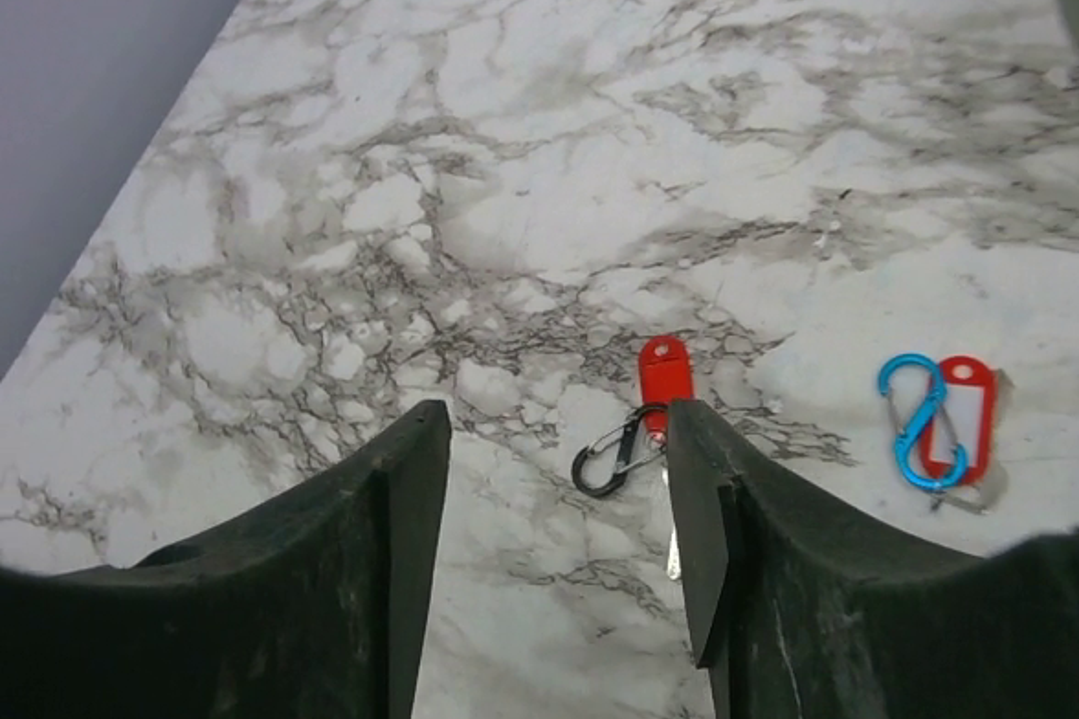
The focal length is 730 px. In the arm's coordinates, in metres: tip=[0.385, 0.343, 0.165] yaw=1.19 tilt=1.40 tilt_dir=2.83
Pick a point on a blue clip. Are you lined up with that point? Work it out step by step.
Blue clip: at (907, 435)
Going straight down, the gripper lands at: (720, 550)
Error right in the image ≈ 0.074 m
Error up in the image ≈ 0.032 m
Image right, in the arm's axes = (cos(yaw), sin(yaw)) = (cos(1.19), sin(1.19)) = (0.372, 0.928)
Image up, in the arm's axes = (-sin(yaw), cos(yaw)) = (-0.928, 0.372)
Move = error right * image right + error up * image up = 0.074 * (0.372, 0.928) + 0.032 * (-0.928, 0.372) = (-0.002, 0.081) m
Target = tip + move = (0.385, 0.343) + (-0.002, 0.081) = (0.383, 0.424) m
Distance to move = sqrt((-0.002)^2 + 0.081^2) = 0.081 m
Lined up (within 0.02 m)? 0.081 >= 0.02, so no
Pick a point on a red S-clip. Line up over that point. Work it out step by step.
Red S-clip: at (667, 376)
Going straight down, the gripper lands at: (720, 550)
Error right in the image ≈ -0.015 m
Error up in the image ≈ 0.073 m
Image right, in the arm's axes = (cos(yaw), sin(yaw)) = (cos(1.19), sin(1.19)) = (0.372, 0.928)
Image up, in the arm's axes = (-sin(yaw), cos(yaw)) = (-0.928, 0.372)
Move = error right * image right + error up * image up = -0.015 * (0.372, 0.928) + 0.073 * (-0.928, 0.372) = (-0.073, 0.013) m
Target = tip + move = (0.385, 0.343) + (-0.073, 0.013) = (0.312, 0.356) m
Distance to move = sqrt((-0.073)^2 + 0.013^2) = 0.074 m
Lined up already (within 0.02 m)? 0.074 >= 0.02, so no
